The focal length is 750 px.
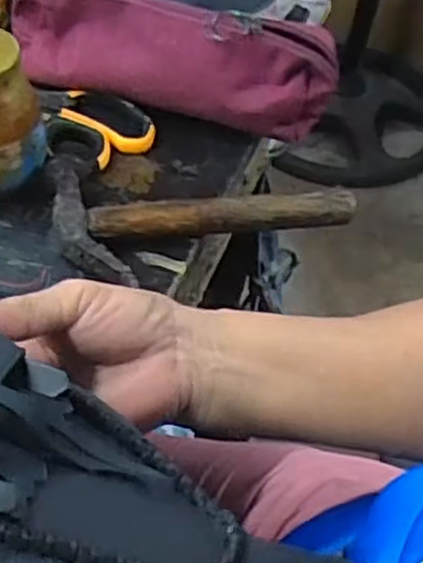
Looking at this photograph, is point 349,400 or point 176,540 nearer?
point 176,540

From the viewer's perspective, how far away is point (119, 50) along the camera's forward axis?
1.686 feet

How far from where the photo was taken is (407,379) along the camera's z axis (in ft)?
1.174

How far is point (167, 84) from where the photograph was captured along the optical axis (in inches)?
20.26

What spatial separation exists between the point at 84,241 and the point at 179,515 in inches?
8.16

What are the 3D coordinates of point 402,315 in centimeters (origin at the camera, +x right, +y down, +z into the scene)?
(9.1, 1.7, 37.3)

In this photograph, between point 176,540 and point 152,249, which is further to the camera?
point 152,249

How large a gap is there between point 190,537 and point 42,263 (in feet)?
0.785

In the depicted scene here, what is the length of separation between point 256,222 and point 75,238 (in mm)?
112

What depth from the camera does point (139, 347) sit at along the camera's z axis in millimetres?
340

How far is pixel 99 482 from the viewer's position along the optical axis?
0.845ft

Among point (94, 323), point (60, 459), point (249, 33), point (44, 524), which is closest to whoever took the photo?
point (44, 524)

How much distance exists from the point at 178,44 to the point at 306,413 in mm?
270

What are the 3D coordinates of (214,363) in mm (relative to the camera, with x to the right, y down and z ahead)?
(1, 39, 355)

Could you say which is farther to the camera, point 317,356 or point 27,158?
point 27,158

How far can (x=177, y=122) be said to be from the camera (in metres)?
0.539

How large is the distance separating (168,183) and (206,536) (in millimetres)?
290

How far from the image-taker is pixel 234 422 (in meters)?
0.359

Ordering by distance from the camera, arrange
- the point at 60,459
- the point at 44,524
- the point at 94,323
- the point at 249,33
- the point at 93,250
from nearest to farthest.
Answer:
the point at 44,524
the point at 60,459
the point at 94,323
the point at 93,250
the point at 249,33

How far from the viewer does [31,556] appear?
8.57 inches

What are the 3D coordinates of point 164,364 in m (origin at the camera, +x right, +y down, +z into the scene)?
(-0.022, 0.039, 0.348)

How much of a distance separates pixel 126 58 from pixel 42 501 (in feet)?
1.167

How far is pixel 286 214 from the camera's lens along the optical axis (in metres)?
0.471
